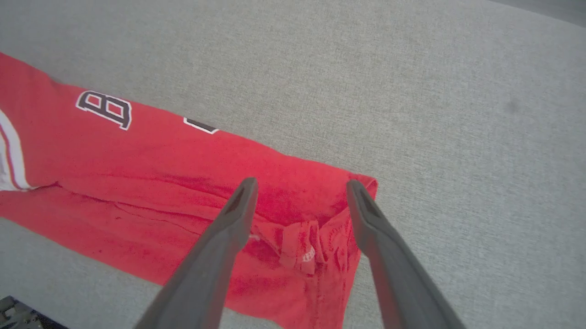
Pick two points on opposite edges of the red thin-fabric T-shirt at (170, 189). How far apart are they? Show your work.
Actual size ≈ 13.8 cm
Opposite edges: (141, 277), (193, 122)
Size in the image = √((193 - 141)² + (277 - 122)²) = 163 px
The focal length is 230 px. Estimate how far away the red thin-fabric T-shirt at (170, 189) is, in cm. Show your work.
Depth = focal length · actual size / size in the image = 230 · 13.8 / 163 = 19.5 cm
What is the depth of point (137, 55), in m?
0.247
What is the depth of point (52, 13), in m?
0.285
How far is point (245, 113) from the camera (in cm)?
21.8
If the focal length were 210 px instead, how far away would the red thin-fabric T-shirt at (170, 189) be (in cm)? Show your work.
Depth = focal length · actual size / size in the image = 210 · 13.8 / 163 = 17.8 cm
